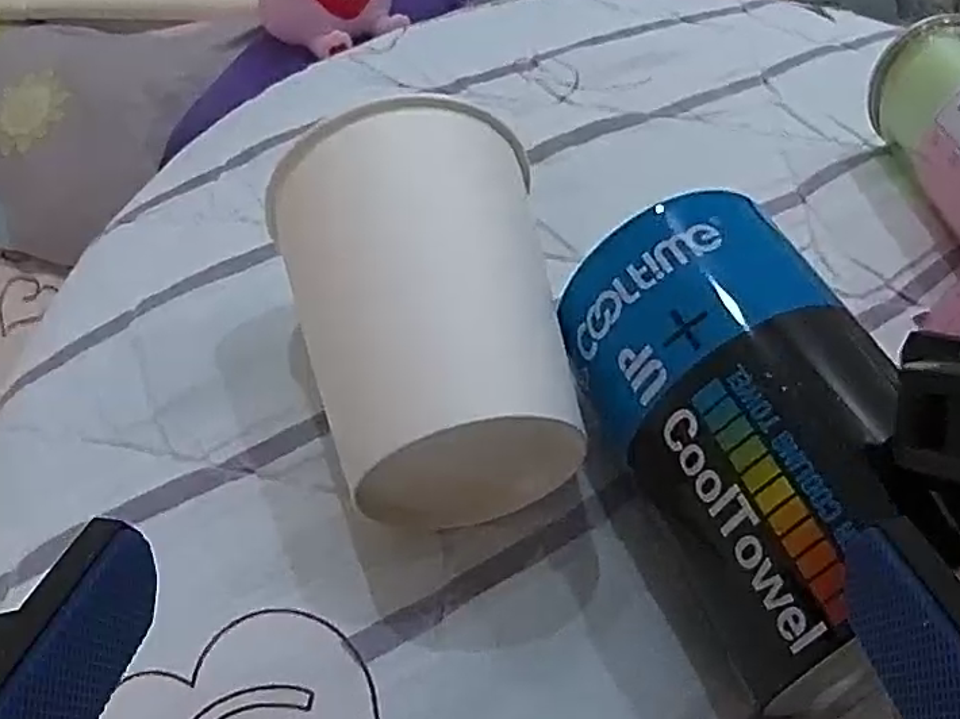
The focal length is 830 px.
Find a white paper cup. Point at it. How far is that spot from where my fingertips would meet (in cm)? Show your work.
Where the fingertips would meet: at (493, 500), depth ≈ 13.1 cm
White paper cup: at (395, 210), depth ≈ 18.7 cm
Forward = object depth − fingertip depth = 18.7 − 13.1 = 5.6 cm
Right of the fingertips ≈ -2.2 cm
Down from the fingertips ≈ -5.1 cm
Distance = √(forward² + right² + down²) = √(5.6² + (-2.2)² + (-5.1)²) = 7.9 cm
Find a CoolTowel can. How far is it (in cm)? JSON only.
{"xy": [726, 375], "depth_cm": 16.8}
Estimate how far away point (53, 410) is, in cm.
21.3
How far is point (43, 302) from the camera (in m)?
0.828
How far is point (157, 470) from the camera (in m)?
0.199
